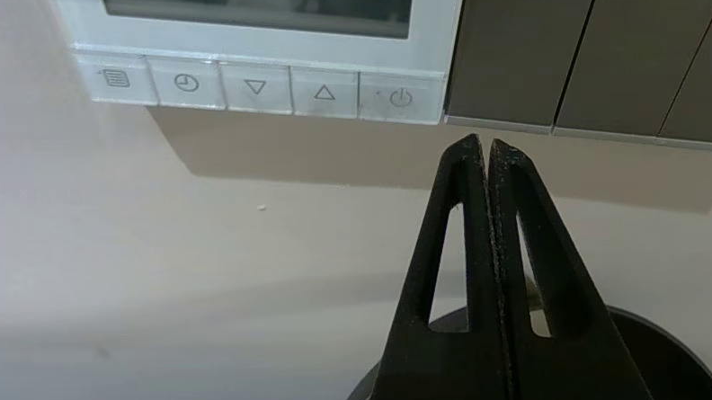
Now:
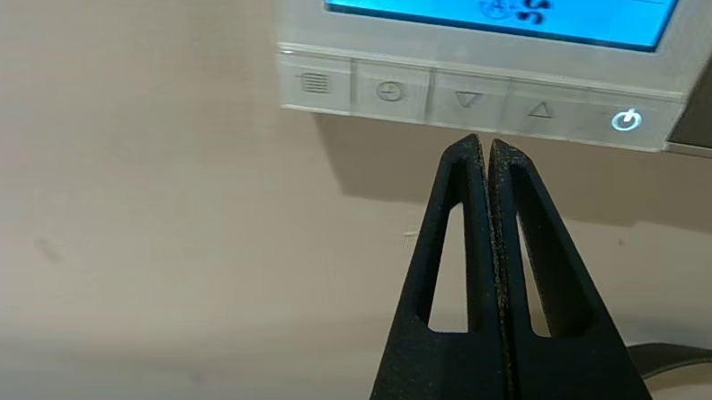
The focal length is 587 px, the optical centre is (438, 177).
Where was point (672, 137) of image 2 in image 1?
[447, 111]
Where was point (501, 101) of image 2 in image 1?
[286, 86]
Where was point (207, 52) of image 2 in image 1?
[30, 51]
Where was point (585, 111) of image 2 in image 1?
[362, 92]
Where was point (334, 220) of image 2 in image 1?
[189, 199]
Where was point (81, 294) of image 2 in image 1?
out of view
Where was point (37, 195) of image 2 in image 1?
out of view
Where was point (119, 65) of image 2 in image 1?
out of view
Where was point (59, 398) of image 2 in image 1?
out of view
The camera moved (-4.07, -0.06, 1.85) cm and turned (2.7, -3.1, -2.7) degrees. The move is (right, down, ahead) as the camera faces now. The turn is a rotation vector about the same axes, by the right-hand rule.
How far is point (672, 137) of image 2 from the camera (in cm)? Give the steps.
Same point in image 1: (447, 111)
Lens distortion: small
Corrected for the turn = (447, 111) rotated by (-2.7, 3.1, 2.7) degrees = (481, 140)
Disparity in x = 481 - 672 = -191 px
Pixels from centre = 481 - 438 = 43 px
Depth = (focal length × move right - pixels from centre × move ahead) / disparity = (587 × (-4.07) - 43 × 1.85) / (-191) = (-2389.09 - 79.55) / (-191) = -2468.64 / (-191) = 12.9 cm
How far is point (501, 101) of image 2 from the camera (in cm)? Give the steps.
Same point in image 1: (286, 86)
Lens distortion: small
Corrected for the turn = (286, 86) rotated by (-2.7, 3.1, 2.7) degrees = (324, 109)
Disparity in x = 324 - 501 = -177 px
Pixels from centre = 324 - 438 = -114 px
Depth = (focal length × move right - pixels from centre × move ahead) / disparity = (587 × (-4.07) - (-114) × 1.85) / (-177) = (-2389.09 - (-210.9)) / (-177) = -2178.19 / (-177) = 12.3 cm
